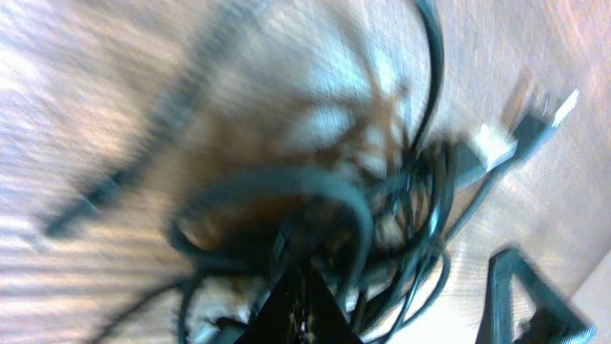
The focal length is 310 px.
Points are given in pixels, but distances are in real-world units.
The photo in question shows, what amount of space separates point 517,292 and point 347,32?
366 millimetres

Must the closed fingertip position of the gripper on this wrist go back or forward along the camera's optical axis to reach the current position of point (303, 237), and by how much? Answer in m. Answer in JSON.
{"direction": "forward", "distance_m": 0.022}

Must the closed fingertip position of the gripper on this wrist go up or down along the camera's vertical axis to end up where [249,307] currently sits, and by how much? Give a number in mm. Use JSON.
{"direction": "down", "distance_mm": 18}

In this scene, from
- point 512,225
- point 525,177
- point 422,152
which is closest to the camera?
point 422,152

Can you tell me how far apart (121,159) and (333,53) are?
0.063 metres

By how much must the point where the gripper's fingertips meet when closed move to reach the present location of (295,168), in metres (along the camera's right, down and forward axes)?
(-0.003, -0.035, 0.007)

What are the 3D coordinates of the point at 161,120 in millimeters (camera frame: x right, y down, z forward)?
(-35, -13, 74)

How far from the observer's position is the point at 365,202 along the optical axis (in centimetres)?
12.7

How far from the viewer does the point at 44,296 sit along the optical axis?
7.9 cm

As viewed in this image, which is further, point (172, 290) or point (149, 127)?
point (172, 290)

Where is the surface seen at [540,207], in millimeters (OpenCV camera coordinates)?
(190, 28, 248)

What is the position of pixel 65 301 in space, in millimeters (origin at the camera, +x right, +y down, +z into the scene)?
(-64, 34, 82)

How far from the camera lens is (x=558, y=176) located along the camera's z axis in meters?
0.236

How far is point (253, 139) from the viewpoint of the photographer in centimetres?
8.9

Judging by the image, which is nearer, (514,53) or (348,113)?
(348,113)

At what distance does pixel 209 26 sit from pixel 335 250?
3.70 inches

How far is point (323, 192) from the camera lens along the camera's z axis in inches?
4.45

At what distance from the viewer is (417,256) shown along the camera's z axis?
0.143m

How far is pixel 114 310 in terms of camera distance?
0.091 m

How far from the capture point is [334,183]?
0.374ft

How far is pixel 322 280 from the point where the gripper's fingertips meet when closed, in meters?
0.015

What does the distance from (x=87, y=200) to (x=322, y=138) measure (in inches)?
2.62

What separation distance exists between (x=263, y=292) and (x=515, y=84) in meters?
0.149

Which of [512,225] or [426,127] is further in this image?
[512,225]

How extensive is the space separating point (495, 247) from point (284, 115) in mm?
220

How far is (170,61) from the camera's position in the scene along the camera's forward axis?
0.228ft

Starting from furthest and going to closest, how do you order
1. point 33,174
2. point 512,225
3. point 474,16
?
point 512,225 → point 474,16 → point 33,174
